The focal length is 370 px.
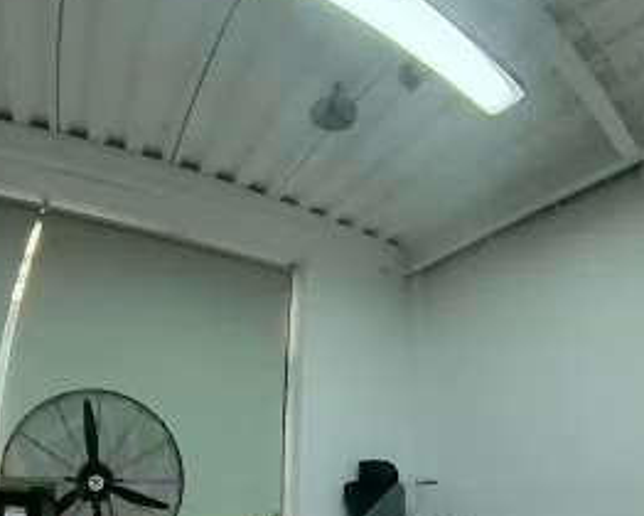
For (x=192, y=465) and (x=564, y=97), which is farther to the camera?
(x=192, y=465)

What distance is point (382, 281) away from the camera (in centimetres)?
299.8

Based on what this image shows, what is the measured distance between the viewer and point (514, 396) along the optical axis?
1988mm

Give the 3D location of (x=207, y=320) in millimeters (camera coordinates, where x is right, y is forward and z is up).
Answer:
(-735, 2337, -381)

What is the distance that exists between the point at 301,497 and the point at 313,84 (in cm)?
227.0

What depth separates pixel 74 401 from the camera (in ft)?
4.338

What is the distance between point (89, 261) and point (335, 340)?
5.421 feet

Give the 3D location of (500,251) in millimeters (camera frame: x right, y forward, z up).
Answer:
(1244, 2485, 81)

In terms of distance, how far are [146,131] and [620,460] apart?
10.283ft

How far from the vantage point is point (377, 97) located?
1.892m

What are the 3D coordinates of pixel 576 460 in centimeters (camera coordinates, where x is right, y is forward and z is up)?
(136.7, 151.6, -102.8)

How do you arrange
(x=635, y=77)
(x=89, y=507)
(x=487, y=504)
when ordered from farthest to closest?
(x=487, y=504), (x=635, y=77), (x=89, y=507)

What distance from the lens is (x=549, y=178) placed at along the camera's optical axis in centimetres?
211.9

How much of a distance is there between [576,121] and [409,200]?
1.170m

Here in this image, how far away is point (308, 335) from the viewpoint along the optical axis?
2441 millimetres

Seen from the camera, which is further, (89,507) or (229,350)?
(229,350)

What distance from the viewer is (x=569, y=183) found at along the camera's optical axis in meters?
1.988

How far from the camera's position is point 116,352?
198.4cm

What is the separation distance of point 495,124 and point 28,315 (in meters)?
2.767

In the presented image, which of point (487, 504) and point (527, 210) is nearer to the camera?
point (487, 504)

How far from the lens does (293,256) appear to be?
9.083ft

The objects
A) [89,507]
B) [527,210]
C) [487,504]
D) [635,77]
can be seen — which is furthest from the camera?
[527,210]

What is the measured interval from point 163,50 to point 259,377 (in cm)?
190.4
